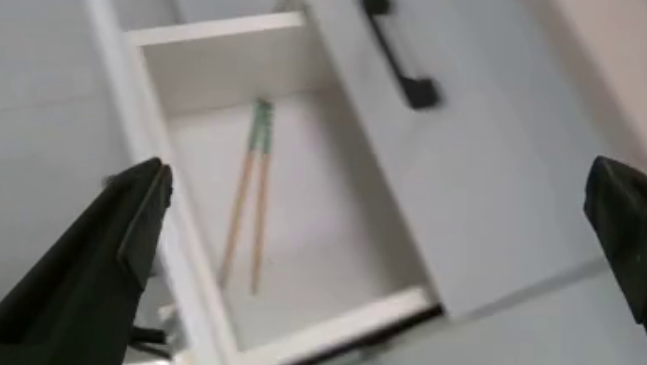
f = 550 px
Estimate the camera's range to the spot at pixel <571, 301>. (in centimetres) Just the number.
32.6
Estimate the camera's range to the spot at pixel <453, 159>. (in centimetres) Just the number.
39.7
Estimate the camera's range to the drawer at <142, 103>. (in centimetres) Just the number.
44.7
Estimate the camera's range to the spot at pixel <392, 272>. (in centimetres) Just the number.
62.7
